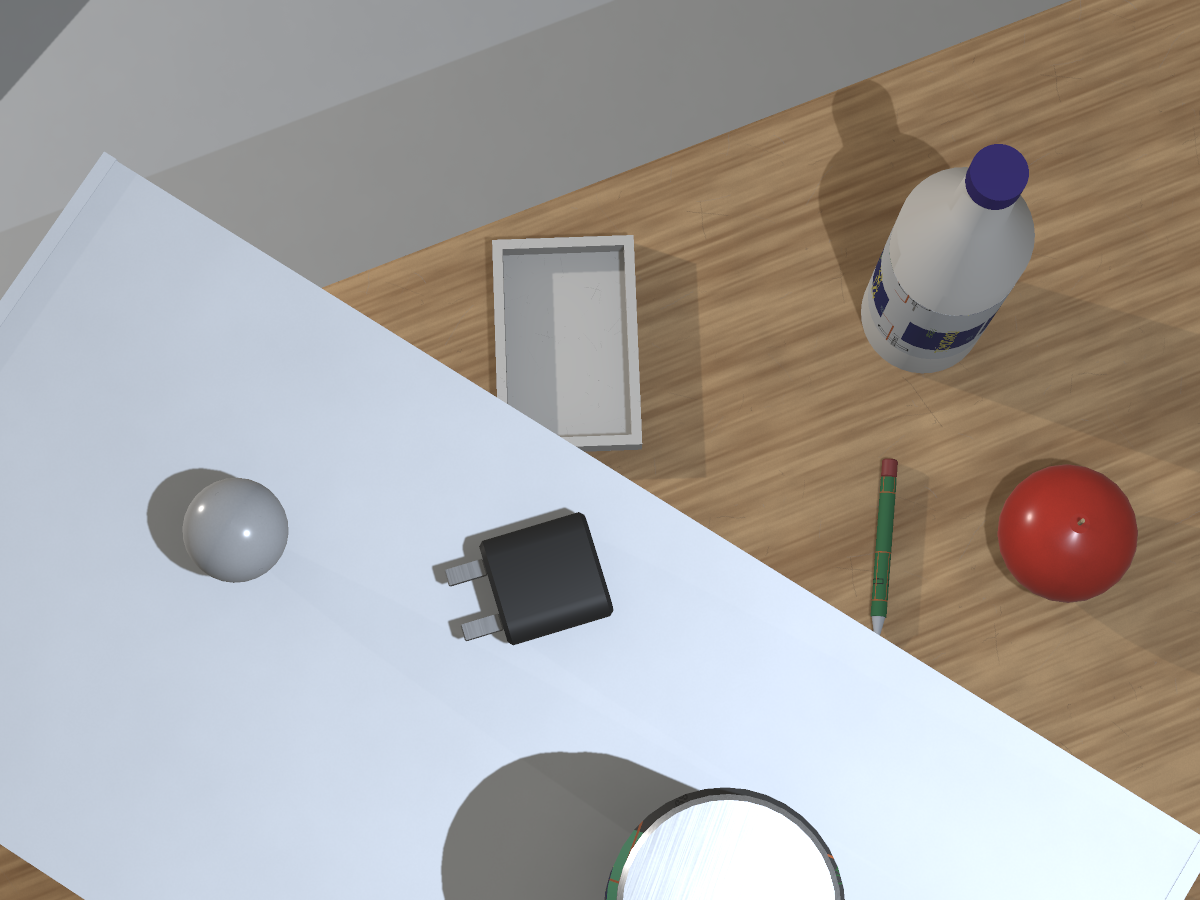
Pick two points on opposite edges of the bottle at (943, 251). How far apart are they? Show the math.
Actual size ≈ 7.4 cm
Edges: (893, 226), (1013, 286)
Size in the image = √((1013 - 893)² + (286 - 226)²) = 134 px
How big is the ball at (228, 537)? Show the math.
Actual size ≈ 3.9 cm
Edges: (199, 567), (272, 493)
Size in the image = √((272 - 199)² + (567 - 493)²) = 104 px
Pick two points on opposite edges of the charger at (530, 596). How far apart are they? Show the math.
Actual size ≈ 4.2 cm
Edges: (511, 532), (542, 636)
Size in the image = √((542 - 511)² + (636 - 532)²) = 109 px
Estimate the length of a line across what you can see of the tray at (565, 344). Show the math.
Actual size ≈ 8.7 cm
Edges: (495, 347), (637, 342)
Size in the image = √((637 - 495)² + (347 - 342)²) = 142 px
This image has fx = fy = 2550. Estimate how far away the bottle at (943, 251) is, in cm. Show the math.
Distance = focal length × actual size / size in the image = 2550 × 7.4 / 134 = 140.8 cm
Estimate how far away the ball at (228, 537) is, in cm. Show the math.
Distance = focal length × actual size / size in the image = 2550 × 3.9 / 104 = 95.6 cm
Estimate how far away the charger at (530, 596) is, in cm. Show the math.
Distance = focal length × actual size / size in the image = 2550 × 4.2 / 109 = 98.3 cm
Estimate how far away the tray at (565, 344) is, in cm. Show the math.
Distance = focal length × actual size / size in the image = 2550 × 8.7 / 142 = 156.2 cm
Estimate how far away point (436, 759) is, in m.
0.974
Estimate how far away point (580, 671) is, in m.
0.981
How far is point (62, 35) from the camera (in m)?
2.558
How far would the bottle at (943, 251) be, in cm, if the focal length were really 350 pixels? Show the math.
Distance = focal length × actual size / size in the image = 350 × 7.4 / 134 = 19.3 cm
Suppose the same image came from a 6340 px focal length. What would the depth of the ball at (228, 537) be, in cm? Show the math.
Distance = focal length × actual size / size in the image = 6340 × 3.9 / 104 = 237.8 cm
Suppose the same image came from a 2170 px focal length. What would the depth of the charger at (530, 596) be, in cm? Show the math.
Distance = focal length × actual size / size in the image = 2170 × 4.2 / 109 = 83.6 cm
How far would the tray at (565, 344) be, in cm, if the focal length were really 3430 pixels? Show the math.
Distance = focal length × actual size / size in the image = 3430 × 8.7 / 142 = 210.1 cm
